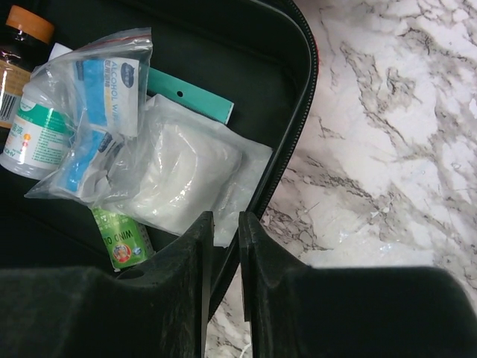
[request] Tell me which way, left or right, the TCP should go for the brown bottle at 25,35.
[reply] left
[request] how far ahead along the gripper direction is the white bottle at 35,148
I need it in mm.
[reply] 75 mm
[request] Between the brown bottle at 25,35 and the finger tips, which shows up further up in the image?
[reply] the brown bottle at 25,35
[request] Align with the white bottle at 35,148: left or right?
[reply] left
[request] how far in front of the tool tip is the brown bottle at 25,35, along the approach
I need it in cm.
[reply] 14.5 cm
